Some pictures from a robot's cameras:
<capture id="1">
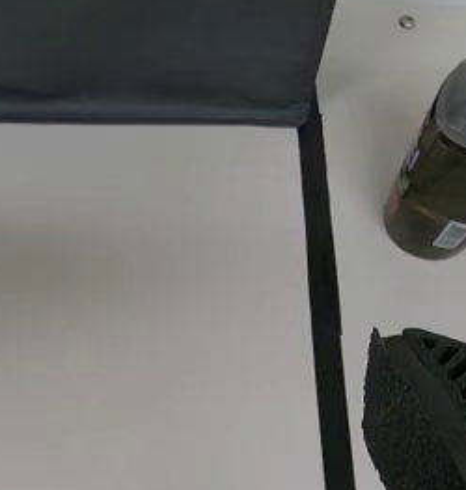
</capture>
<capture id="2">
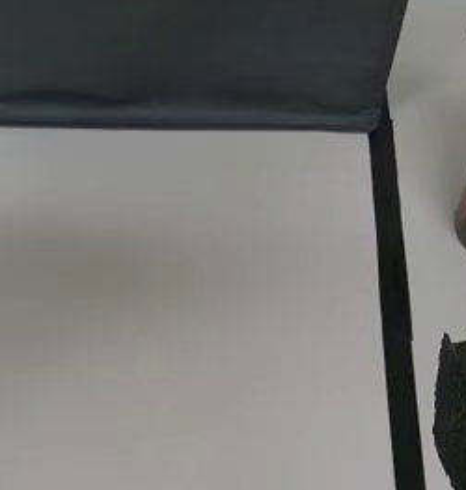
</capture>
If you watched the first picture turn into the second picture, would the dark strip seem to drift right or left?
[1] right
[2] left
1
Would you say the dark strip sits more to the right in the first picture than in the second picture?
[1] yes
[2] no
2
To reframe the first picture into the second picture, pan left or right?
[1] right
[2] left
2
